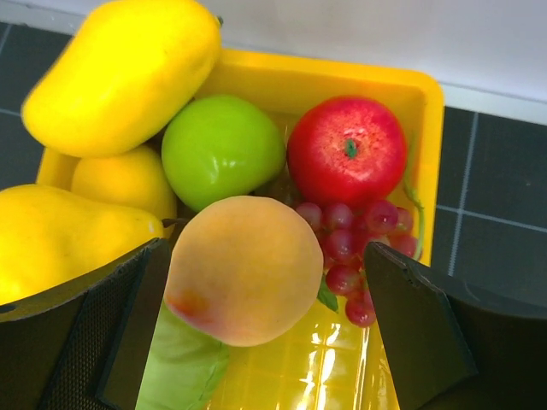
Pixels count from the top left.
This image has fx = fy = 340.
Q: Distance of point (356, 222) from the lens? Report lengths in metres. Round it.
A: Roughly 0.19 metres
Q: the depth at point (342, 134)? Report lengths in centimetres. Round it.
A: Roughly 19 centimetres
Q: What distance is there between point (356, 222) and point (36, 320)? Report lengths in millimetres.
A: Roughly 153 millimetres
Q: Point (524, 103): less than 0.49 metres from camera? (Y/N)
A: Y
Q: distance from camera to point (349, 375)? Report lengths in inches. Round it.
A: Roughly 9 inches
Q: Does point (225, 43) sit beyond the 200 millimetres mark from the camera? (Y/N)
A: Y
